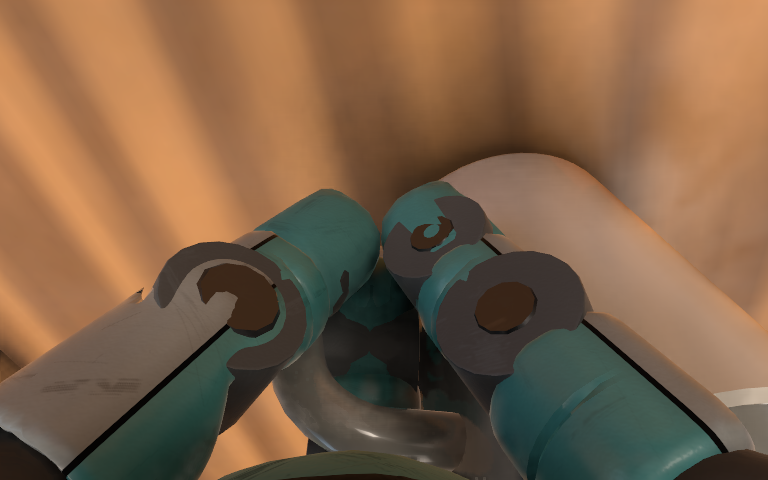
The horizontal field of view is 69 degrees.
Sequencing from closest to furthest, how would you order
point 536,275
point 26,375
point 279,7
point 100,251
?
point 26,375, point 536,275, point 279,7, point 100,251

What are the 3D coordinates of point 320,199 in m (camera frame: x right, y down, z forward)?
(-0.013, -0.008, 0.113)

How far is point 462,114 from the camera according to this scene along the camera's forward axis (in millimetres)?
160

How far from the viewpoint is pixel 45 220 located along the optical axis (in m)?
0.187

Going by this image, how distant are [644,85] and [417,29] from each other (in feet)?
0.214

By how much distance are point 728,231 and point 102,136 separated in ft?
0.669

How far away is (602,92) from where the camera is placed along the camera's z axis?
156 mm

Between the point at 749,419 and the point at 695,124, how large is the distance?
0.269ft

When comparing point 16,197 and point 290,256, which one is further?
point 16,197

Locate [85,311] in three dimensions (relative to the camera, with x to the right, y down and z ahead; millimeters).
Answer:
(-116, 28, 217)

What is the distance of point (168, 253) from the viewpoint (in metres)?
0.197

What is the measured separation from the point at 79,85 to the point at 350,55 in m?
0.076

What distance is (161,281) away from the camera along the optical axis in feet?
0.250

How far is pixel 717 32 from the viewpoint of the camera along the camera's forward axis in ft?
0.474

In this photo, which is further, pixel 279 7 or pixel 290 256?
pixel 279 7

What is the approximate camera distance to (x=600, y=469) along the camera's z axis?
2.37 inches

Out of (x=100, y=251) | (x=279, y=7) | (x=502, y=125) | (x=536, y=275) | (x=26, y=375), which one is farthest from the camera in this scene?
(x=100, y=251)

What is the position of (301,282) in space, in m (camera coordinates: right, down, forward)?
(-0.014, 0.007, 0.093)

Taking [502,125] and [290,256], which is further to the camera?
[502,125]

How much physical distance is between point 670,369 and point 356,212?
0.212 ft

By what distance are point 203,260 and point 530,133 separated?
0.113 meters

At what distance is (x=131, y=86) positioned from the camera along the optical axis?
0.155 metres

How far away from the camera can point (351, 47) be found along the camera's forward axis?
14.8cm
